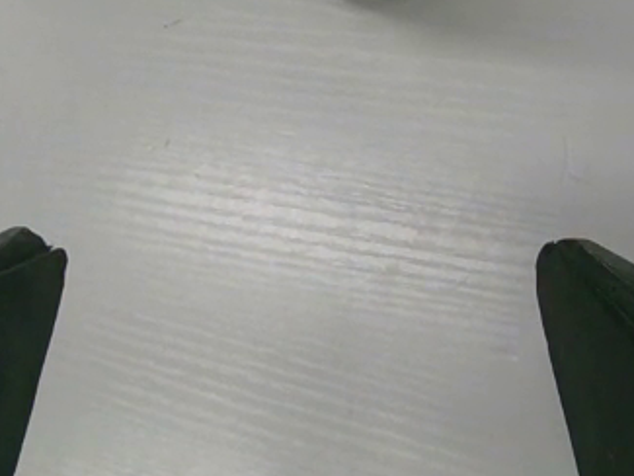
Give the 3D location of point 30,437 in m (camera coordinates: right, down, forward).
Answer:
(-0.099, 0.068, 0.298)

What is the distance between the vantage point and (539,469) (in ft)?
0.851

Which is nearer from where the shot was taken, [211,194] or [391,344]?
[391,344]

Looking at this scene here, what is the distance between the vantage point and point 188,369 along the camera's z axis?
0.947ft

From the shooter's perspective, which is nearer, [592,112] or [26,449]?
[592,112]

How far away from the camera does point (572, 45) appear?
275 mm

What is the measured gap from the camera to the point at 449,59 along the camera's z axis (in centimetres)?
28.4

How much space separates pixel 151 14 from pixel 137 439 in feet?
0.505

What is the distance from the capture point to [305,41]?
0.297m

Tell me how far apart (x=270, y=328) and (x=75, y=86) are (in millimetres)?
120

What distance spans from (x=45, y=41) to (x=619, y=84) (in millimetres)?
213

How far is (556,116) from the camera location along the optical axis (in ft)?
0.897

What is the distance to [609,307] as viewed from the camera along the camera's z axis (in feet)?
0.393

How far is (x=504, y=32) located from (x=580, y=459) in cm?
18.0

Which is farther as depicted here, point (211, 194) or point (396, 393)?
point (211, 194)

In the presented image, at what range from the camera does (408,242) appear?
27.8cm

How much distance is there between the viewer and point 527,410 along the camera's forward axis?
10.32 inches

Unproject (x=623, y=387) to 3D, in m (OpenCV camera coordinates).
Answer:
(0.041, 0.020, 0.117)

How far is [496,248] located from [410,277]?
2.9 cm

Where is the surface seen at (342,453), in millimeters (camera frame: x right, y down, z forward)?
(8, 67, 273)

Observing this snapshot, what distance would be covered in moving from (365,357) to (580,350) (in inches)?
5.79
